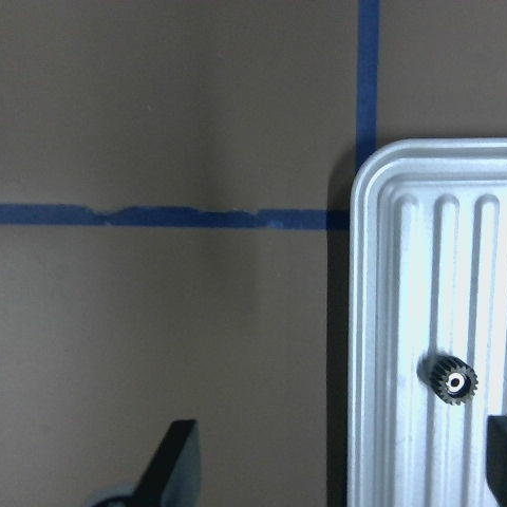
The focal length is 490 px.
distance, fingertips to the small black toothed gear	11.0 cm
